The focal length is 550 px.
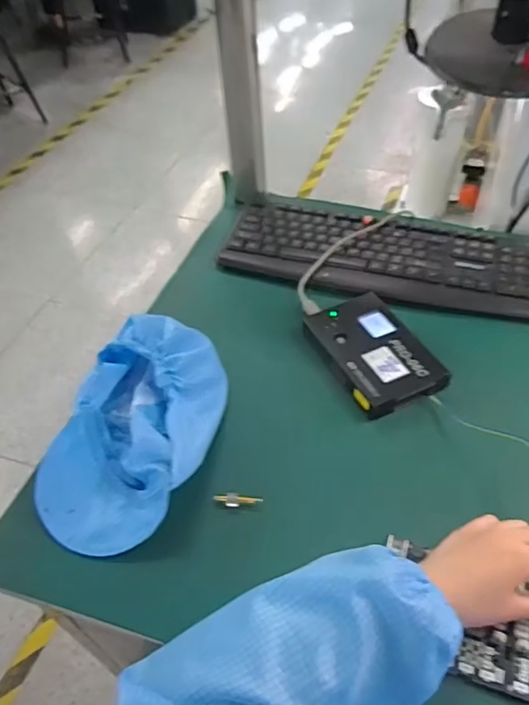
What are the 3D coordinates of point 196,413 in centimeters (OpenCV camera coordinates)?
(-6.7, 6.3, 54.9)

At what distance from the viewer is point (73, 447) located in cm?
52.4

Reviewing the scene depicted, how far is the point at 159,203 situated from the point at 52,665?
1554 mm

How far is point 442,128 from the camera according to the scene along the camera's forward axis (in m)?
1.724

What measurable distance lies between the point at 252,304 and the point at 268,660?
16.95 inches

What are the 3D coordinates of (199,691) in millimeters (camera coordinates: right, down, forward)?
(-43, 222, 334)

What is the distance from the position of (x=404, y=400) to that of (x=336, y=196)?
74.97 inches

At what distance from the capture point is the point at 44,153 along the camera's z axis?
2.364m

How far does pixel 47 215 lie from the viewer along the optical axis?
2179 mm

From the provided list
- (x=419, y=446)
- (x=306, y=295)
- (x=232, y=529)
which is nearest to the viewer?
(x=232, y=529)

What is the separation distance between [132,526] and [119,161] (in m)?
2.255

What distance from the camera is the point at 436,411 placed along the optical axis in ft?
1.847

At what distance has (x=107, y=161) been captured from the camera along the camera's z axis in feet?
8.013

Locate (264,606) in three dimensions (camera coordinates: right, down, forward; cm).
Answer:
(0.0, 18.9, 38.4)

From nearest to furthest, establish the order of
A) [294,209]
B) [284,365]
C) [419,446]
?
[419,446]
[284,365]
[294,209]

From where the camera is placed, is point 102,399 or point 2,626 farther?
point 2,626

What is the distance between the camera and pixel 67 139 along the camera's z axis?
8.045 feet

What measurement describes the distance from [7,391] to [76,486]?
1.232 m

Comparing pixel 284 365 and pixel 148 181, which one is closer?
pixel 284 365

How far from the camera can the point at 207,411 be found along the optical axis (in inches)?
21.98

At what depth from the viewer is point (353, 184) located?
2.432 meters

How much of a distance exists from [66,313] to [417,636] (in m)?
1.589

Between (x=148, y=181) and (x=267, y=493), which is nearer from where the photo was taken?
(x=267, y=493)
